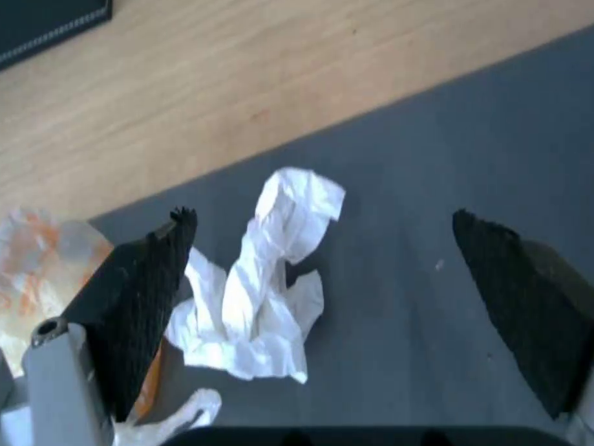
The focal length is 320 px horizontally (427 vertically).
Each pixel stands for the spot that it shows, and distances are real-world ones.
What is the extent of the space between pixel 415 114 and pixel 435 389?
0.424ft

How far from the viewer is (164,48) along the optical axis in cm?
27.8

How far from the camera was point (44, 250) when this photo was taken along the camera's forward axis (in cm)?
15.2

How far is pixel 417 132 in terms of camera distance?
0.677ft

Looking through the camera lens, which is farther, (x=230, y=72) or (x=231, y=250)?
(x=230, y=72)

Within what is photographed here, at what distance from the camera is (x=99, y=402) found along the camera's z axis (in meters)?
0.07

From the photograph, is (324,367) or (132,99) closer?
(324,367)

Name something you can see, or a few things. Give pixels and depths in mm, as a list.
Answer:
- crumpled tissue (265, 305): 153 mm

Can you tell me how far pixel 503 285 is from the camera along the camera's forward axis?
9.5cm

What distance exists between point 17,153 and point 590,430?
1.232 ft

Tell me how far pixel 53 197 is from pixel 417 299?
27.3 cm

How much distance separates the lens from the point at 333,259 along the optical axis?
192 millimetres

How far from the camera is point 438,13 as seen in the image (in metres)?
0.24

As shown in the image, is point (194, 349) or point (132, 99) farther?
point (132, 99)

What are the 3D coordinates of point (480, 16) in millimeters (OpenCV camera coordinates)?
(136, -115, 229)

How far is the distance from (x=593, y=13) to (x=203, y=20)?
0.30 meters

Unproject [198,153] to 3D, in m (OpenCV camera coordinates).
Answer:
(-0.073, -0.039, 0.235)

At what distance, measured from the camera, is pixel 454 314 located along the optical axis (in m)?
0.17
